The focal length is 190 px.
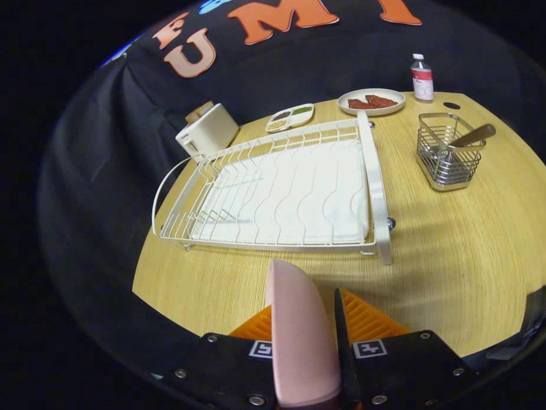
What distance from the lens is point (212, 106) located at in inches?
21.93

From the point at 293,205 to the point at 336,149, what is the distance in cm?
15.1

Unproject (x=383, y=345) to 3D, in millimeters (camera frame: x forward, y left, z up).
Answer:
(54, -44, -73)

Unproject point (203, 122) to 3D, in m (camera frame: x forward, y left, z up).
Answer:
(0.491, 0.216, 0.269)

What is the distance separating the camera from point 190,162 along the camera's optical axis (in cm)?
71.3

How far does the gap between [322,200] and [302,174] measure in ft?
0.257

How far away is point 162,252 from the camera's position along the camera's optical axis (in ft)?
1.421

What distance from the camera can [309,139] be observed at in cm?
39.4

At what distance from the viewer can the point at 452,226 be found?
167mm

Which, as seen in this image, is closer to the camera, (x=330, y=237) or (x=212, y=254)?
(x=330, y=237)

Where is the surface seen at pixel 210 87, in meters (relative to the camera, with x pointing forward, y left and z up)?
(0.647, 0.304, 0.558)

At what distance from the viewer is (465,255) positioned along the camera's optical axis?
0.453 ft

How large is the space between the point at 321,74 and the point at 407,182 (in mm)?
551

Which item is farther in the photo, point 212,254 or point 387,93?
point 387,93

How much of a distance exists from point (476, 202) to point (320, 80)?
2.086 feet

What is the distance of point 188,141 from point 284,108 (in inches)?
15.82

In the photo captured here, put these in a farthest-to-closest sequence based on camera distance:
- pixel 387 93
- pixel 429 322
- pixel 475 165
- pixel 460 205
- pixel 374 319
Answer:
pixel 387 93 > pixel 460 205 > pixel 475 165 > pixel 429 322 > pixel 374 319

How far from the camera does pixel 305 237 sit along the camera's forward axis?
0.266 m

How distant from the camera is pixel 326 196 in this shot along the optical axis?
0.939 feet

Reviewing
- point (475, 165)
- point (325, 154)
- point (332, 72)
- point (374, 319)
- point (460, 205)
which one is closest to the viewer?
point (374, 319)

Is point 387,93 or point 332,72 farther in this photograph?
point 332,72

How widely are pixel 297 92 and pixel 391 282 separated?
2.363ft

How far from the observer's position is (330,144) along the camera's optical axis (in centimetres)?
35.1
